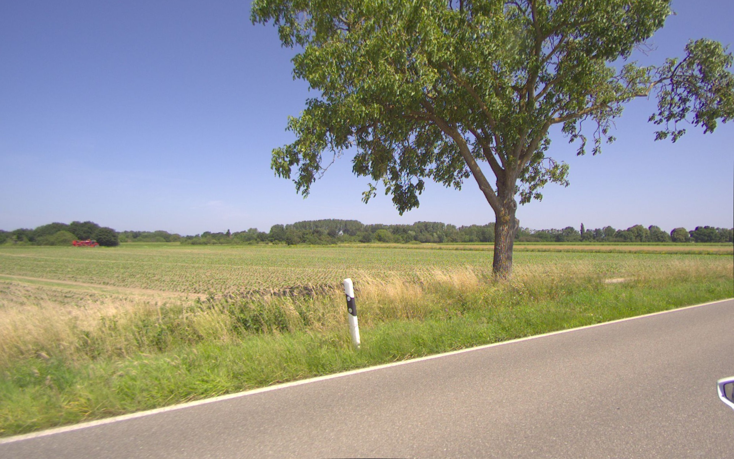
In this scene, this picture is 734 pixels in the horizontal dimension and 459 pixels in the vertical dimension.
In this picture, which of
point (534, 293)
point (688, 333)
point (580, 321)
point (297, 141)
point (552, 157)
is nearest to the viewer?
point (688, 333)

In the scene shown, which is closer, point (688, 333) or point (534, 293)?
point (688, 333)

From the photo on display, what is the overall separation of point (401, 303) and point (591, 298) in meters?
4.76

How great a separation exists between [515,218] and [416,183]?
3223 mm

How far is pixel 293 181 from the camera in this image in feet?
33.0

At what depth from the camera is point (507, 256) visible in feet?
38.1

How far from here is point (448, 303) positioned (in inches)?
314

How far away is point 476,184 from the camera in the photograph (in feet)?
37.1

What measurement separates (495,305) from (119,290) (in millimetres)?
16938

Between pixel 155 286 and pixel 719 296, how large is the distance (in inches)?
879

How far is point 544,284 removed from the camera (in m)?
10.4

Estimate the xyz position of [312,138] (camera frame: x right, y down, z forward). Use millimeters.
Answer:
(-1226, -1925, 8041)

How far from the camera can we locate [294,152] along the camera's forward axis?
8.67 meters

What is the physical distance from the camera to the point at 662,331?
20.4 feet

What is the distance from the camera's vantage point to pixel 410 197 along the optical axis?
11554mm

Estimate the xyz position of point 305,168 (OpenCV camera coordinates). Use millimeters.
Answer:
(-1668, -1569, 9726)

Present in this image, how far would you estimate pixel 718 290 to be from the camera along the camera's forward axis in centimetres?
1122

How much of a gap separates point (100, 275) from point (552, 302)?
3019cm

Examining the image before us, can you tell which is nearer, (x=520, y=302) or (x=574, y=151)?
(x=520, y=302)

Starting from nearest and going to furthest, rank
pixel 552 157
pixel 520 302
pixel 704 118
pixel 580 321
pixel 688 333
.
pixel 688 333
pixel 580 321
pixel 520 302
pixel 704 118
pixel 552 157

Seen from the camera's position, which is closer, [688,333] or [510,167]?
[688,333]

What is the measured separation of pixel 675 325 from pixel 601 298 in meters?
1.94

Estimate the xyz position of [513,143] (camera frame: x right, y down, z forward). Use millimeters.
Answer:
(4276, -2531, 11172)
